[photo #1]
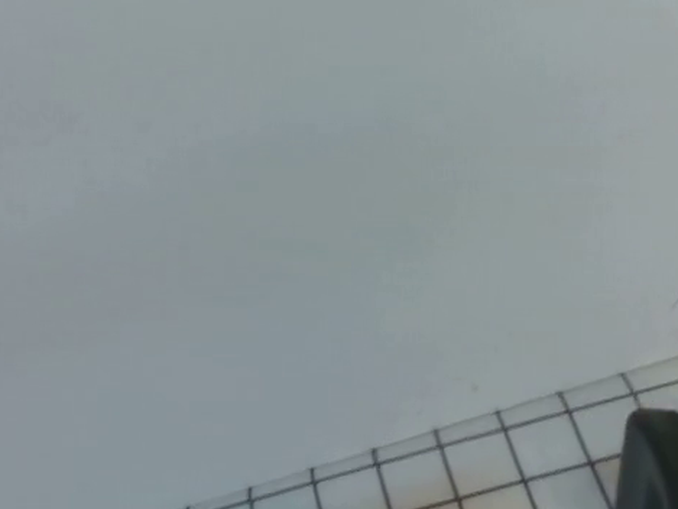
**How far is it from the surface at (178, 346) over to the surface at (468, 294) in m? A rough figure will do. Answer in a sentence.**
distance from the surface at (178, 346) to the surface at (468, 294) is roughly 0.17 meters

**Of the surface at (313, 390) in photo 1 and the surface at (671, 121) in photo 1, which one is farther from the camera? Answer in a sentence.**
Between the surface at (671, 121) in photo 1 and the surface at (313, 390) in photo 1, the more distant from the lens is the surface at (313, 390) in photo 1.

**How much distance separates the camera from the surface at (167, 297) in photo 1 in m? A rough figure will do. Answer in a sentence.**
The distance between the camera and the surface at (167, 297) in photo 1 comes out to 0.44 meters.

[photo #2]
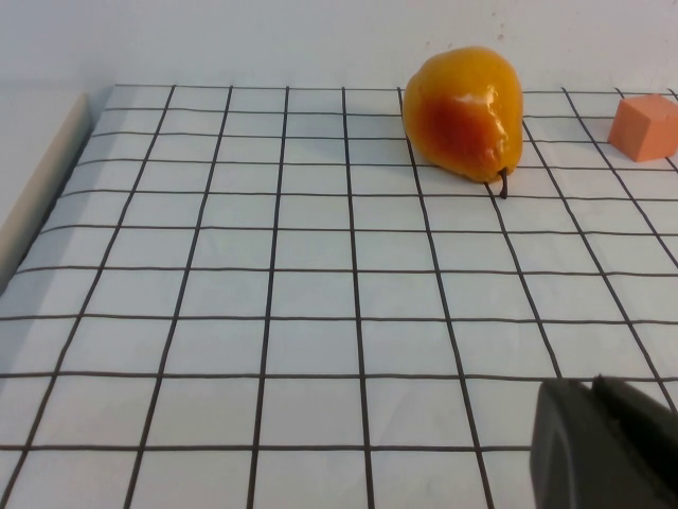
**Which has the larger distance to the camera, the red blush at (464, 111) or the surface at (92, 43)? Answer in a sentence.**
Comparing the surface at (92, 43) and the red blush at (464, 111), the more distant object is the surface at (92, 43).

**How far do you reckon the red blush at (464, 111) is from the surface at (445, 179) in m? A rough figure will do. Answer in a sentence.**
The surface at (445, 179) lies at a distance from the red blush at (464, 111) of about 0.06 meters.

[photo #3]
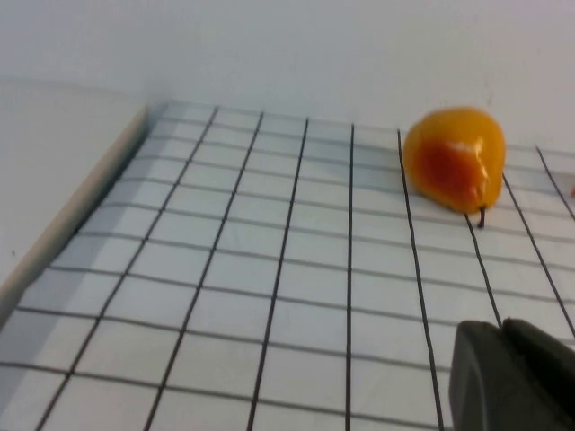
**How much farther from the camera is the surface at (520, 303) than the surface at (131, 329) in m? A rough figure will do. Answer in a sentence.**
The front-to-back separation from the surface at (131, 329) back to the surface at (520, 303) is 0.06 meters.

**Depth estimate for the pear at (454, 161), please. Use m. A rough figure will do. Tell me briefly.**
The pear at (454, 161) is at a depth of 0.44 meters.

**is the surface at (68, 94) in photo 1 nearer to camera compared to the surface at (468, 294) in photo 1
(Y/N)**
Y

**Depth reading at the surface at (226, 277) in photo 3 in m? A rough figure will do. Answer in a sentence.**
The surface at (226, 277) in photo 3 sits 0.37 meters from the camera.

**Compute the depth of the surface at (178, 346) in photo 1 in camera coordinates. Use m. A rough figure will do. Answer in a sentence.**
The depth of the surface at (178, 346) in photo 1 is 0.48 meters.

